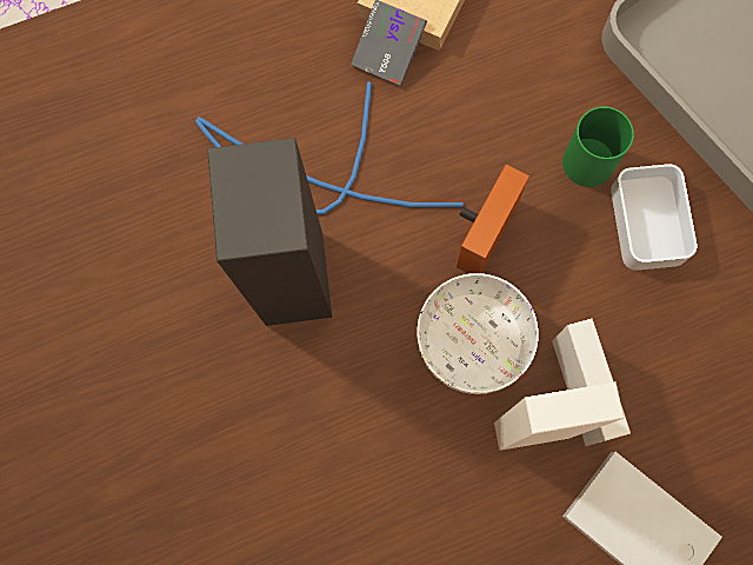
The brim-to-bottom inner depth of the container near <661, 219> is 29mm.
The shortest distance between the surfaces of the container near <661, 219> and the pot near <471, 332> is 118mm.
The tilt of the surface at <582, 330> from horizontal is 0 deg.
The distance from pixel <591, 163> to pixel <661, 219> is 108mm.
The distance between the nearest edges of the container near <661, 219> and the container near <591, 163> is 7mm.
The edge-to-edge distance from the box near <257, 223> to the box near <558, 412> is 189mm.
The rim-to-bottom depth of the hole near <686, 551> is 3mm.
